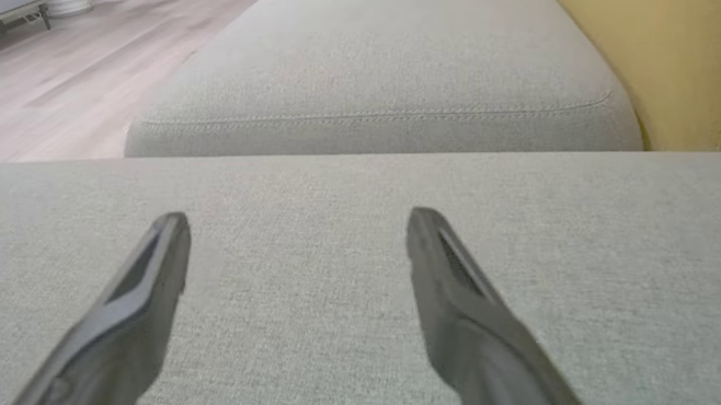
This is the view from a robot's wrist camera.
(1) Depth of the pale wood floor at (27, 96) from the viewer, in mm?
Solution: The pale wood floor at (27, 96) sits about 1771 mm away.
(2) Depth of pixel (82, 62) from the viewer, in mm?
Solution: Pixel (82, 62) sits about 2096 mm away.
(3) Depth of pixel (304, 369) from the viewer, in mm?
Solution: Pixel (304, 369) sits about 206 mm away.
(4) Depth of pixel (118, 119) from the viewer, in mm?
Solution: Pixel (118, 119) sits about 1500 mm away.
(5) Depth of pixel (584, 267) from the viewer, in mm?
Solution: Pixel (584, 267) sits about 247 mm away.
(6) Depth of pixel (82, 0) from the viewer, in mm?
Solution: Pixel (82, 0) sits about 3089 mm away.
